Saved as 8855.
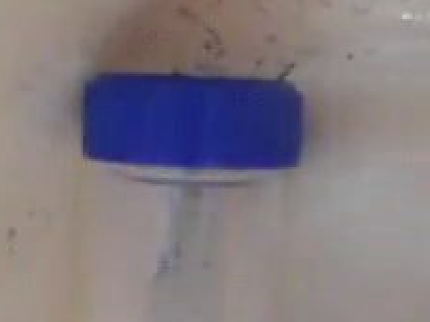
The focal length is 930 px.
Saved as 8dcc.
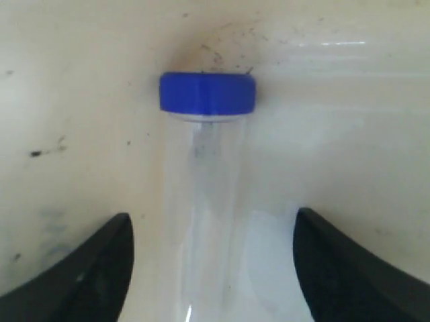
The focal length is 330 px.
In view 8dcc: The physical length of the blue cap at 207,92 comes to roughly 31 millimeters.
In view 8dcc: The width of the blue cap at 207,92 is 12 millimeters.
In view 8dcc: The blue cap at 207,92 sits 96 millimeters from the camera.
